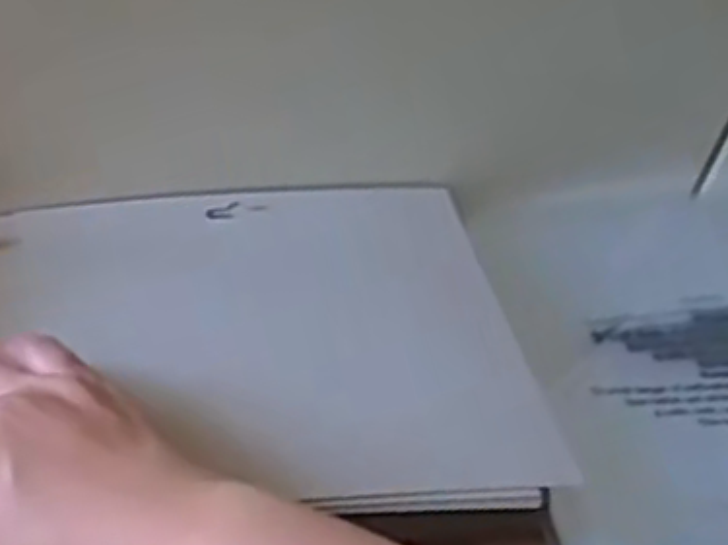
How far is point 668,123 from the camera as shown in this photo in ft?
2.096

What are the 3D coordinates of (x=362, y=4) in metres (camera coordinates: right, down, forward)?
(-0.005, -0.144, 0.687)

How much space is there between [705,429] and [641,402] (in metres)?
0.026

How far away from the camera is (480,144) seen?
0.684 meters

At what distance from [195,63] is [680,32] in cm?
25.2

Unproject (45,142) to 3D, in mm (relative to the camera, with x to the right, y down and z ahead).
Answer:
(-189, -79, 709)

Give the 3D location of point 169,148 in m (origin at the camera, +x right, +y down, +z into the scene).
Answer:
(-0.116, -0.074, 0.719)

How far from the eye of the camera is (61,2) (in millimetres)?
689

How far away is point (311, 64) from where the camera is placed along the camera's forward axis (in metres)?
0.700

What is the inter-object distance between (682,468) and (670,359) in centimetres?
6.6

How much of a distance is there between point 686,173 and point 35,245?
314 millimetres

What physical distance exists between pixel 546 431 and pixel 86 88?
372 mm

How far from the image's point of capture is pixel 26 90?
27.79 inches

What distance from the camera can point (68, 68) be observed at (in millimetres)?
706

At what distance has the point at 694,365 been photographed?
0.549 m

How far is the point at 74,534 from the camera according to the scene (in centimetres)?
33.8

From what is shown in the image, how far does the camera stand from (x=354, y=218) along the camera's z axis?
0.532 meters
